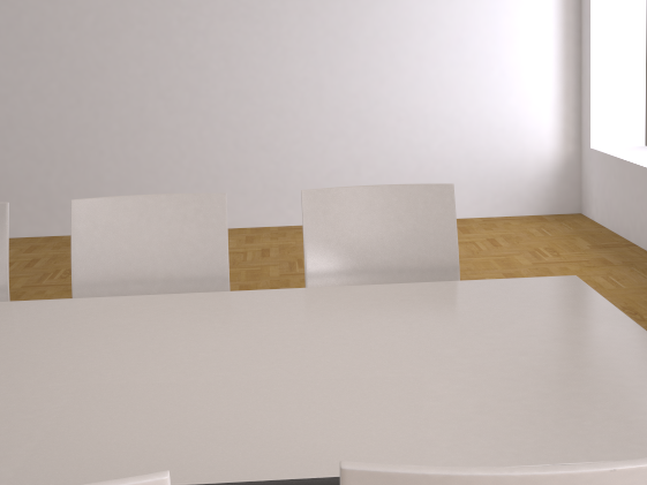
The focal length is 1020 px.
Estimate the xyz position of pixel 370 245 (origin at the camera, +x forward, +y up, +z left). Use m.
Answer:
(3.15, -0.01, -0.15)

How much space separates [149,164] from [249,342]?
5353mm

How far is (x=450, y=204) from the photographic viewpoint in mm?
3152

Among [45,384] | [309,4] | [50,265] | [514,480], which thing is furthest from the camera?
[309,4]

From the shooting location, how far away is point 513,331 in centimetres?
231

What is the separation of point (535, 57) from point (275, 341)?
5.65m

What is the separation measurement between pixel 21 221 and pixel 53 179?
15.7 inches

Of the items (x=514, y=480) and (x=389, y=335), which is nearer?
(x=514, y=480)

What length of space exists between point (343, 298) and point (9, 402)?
0.95 metres

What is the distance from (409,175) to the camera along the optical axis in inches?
299

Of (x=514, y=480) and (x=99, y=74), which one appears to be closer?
(x=514, y=480)

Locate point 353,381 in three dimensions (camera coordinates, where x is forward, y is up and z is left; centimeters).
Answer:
(202, -27, -6)

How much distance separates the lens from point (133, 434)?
70.6 inches

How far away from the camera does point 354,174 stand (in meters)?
7.57

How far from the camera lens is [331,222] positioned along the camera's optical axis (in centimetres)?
314

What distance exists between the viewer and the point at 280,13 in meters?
7.30

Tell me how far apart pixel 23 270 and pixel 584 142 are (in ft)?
13.3

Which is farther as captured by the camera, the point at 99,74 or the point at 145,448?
the point at 99,74

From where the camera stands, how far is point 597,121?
734 cm

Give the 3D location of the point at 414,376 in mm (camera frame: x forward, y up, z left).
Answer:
(2039, -263, -180)

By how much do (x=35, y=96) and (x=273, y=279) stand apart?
259cm

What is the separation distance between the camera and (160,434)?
1.79m

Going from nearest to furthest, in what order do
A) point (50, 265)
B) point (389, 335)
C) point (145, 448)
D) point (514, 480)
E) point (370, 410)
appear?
point (514, 480) → point (145, 448) → point (370, 410) → point (389, 335) → point (50, 265)
